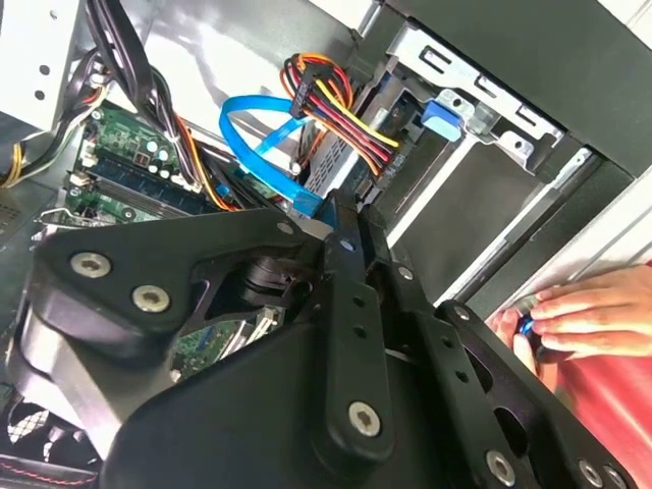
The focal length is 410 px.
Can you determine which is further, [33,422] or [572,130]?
[33,422]

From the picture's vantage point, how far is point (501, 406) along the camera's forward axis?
4.08 inches

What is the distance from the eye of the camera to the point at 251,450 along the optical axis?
6.1cm

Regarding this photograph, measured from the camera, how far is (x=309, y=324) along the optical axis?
92 mm

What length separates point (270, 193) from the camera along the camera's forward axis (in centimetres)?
29.0

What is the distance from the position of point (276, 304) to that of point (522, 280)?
13.8 cm

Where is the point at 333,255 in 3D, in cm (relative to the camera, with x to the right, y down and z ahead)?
(0.3, 0.4, 11.8)

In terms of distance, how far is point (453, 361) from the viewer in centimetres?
9.1

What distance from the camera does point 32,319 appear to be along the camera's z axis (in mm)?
70

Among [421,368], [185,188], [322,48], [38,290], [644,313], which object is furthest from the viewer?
[644,313]

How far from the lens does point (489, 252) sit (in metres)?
0.197

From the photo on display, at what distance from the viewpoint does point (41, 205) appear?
0.319 m

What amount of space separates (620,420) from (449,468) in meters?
0.657

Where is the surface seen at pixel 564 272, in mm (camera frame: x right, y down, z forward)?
(260, 34, 433)

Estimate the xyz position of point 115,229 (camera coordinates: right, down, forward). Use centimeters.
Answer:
(-4.3, -0.2, 8.3)

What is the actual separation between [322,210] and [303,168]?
0.366 ft

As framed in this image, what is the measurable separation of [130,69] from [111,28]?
1.9 cm

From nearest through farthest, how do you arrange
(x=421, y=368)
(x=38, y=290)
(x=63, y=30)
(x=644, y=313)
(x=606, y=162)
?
(x=38, y=290) < (x=421, y=368) < (x=63, y=30) < (x=606, y=162) < (x=644, y=313)

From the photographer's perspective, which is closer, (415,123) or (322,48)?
(415,123)

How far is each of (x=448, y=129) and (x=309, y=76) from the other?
6.1cm

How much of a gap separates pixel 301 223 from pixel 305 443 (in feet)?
0.264

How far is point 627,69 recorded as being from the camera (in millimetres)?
146

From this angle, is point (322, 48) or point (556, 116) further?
point (322, 48)
